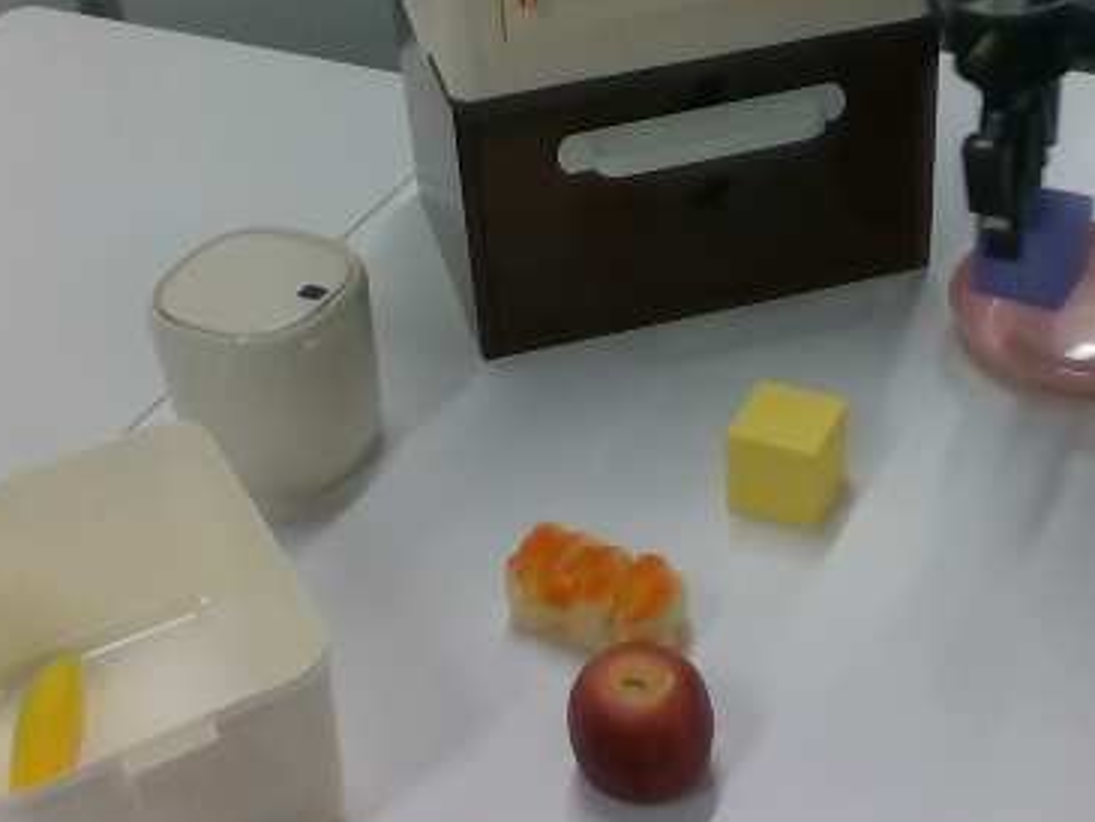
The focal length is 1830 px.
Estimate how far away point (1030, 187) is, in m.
1.244
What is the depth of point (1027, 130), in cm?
117.0
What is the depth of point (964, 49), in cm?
115.5
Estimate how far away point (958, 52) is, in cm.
116.5
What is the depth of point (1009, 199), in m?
1.170
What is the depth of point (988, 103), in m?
1.157
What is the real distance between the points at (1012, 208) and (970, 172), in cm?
4.8
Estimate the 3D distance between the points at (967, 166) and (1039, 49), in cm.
8.5
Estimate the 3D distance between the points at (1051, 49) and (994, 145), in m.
0.069
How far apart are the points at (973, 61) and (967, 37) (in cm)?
1.6
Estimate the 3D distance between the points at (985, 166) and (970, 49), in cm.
7.4
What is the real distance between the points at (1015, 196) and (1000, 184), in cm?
3.5
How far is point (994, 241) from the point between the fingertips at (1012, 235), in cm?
4.3
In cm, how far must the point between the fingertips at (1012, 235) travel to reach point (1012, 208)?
6.0
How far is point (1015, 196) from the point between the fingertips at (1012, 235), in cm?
6.2
